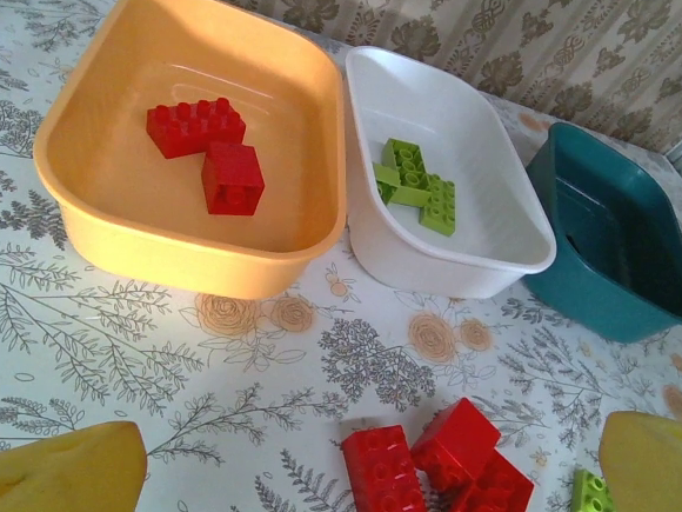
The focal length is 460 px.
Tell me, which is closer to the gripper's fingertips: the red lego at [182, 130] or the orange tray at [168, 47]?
red lego
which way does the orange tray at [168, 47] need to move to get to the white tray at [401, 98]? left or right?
right
